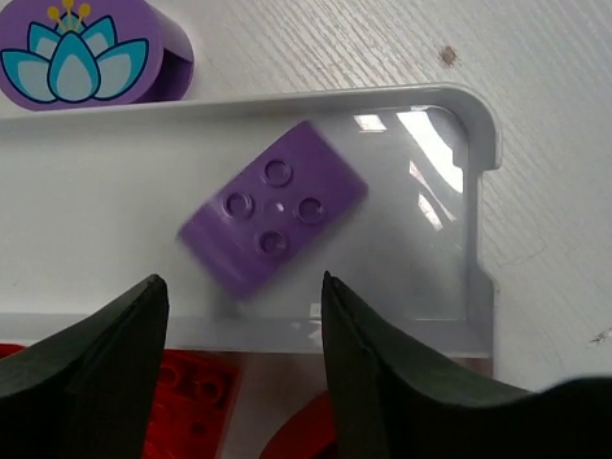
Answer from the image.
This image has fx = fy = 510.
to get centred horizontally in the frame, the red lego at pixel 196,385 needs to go right.
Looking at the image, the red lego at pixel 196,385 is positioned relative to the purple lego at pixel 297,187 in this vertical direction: down.
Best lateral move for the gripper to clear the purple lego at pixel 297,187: left.
